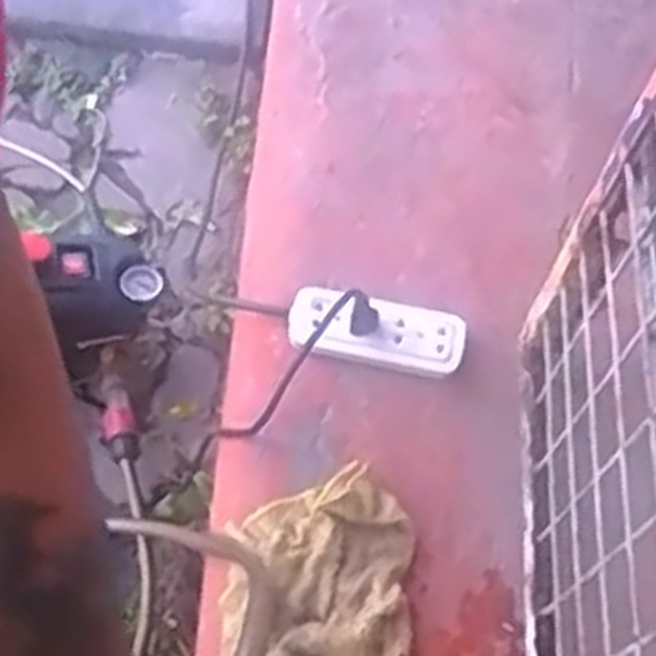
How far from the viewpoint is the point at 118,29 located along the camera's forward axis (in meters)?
1.44

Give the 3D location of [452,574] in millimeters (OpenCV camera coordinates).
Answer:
(102, 204, 924)

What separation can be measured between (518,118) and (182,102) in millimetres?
481

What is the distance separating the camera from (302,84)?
45.47 inches

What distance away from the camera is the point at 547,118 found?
113.9 cm

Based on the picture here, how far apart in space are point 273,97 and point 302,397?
0.39 meters

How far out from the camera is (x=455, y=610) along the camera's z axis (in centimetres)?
91.2

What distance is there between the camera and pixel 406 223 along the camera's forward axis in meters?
1.06

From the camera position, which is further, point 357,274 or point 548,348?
point 357,274

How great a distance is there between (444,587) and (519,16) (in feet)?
2.09

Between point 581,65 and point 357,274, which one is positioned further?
point 581,65

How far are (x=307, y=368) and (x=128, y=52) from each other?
0.65m

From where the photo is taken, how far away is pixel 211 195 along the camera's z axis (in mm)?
1332

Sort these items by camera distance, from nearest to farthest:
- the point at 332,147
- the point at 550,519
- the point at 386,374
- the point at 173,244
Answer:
1. the point at 550,519
2. the point at 386,374
3. the point at 332,147
4. the point at 173,244

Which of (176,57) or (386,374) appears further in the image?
(176,57)

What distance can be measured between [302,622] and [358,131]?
498mm

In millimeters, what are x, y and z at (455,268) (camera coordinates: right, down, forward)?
(122, -58, 1052)

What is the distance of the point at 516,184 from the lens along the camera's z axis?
108.2cm

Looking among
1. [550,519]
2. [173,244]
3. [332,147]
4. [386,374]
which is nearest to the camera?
[550,519]

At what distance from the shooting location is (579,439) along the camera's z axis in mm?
794

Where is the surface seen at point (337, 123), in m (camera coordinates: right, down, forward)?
(0.010, -0.212, 1.114)

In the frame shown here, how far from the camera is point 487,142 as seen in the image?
3.637 ft

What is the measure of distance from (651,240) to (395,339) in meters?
0.34
